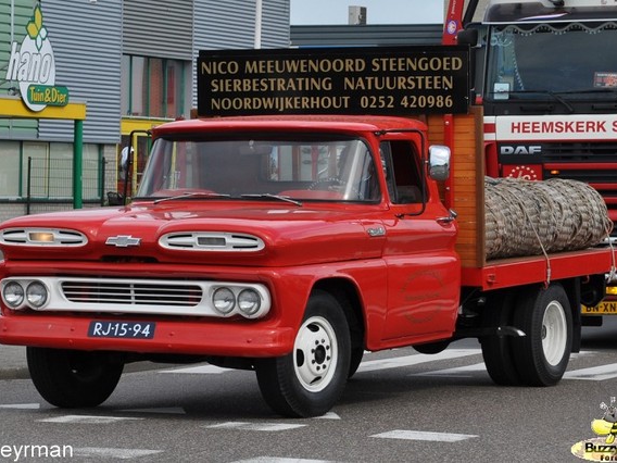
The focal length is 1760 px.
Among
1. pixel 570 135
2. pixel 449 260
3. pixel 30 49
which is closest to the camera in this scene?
pixel 449 260

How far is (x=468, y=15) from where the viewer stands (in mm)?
18248

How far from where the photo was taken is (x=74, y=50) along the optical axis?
4529cm

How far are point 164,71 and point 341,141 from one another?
39.5 metres

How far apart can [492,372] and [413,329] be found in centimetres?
186

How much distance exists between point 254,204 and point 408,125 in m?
1.61

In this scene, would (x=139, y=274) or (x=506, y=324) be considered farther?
(x=506, y=324)

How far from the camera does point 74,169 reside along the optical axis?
121 feet

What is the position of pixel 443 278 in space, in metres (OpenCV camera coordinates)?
(0.96, 0.34, 12.55)

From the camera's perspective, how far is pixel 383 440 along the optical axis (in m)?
10.2

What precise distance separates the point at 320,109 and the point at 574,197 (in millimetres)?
2682

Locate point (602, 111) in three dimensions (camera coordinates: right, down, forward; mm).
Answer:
(2899, -1184, 17403)

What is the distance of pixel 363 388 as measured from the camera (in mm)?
13749

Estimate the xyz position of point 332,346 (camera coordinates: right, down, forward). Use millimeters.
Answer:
(157, 734, 11297)

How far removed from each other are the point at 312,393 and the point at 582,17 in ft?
25.8

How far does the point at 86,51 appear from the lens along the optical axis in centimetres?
4585

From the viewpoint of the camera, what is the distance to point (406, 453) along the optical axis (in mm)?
9726

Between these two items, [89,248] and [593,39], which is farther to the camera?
[593,39]

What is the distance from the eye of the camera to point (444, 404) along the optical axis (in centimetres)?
1239

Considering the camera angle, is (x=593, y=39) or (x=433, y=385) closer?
(x=433, y=385)

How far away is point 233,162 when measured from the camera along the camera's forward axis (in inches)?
479

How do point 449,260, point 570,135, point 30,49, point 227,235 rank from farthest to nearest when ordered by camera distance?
point 30,49
point 570,135
point 449,260
point 227,235

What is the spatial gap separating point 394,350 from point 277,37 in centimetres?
3802
